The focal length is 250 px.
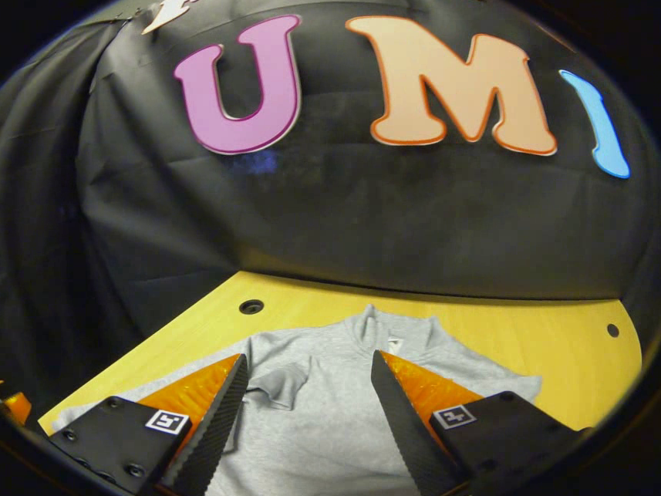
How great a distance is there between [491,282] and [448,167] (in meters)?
0.264

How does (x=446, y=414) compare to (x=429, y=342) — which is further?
(x=429, y=342)

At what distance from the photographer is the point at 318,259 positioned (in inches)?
20.27

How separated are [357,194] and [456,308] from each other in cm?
31.4

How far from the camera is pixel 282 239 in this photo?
50.8cm

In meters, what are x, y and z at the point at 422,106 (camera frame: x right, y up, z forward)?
(0.156, 0.263, 0.324)

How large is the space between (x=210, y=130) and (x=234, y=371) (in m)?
0.485

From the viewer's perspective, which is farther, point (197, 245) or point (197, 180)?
point (197, 245)

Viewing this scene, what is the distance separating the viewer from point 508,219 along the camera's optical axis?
1.202ft

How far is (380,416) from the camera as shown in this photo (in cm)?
23.7

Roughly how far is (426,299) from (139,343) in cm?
92.8

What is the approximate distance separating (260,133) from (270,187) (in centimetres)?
12.0

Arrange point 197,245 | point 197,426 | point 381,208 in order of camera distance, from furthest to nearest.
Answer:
1. point 197,245
2. point 381,208
3. point 197,426

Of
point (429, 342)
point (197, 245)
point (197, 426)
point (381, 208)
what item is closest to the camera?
point (197, 426)

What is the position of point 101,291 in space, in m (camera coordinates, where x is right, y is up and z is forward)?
(-0.741, -0.158, 0.534)

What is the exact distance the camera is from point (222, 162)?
0.441 metres

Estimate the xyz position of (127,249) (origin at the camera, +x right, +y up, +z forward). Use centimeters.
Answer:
(-56.9, 0.0, 52.7)

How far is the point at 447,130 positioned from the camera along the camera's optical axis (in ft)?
1.105

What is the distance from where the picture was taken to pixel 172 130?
1.315 feet

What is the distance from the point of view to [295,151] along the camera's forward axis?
0.406 metres

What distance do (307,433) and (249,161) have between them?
0.507 meters

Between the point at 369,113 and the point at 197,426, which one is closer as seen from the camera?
the point at 197,426

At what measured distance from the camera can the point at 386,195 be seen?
418 millimetres
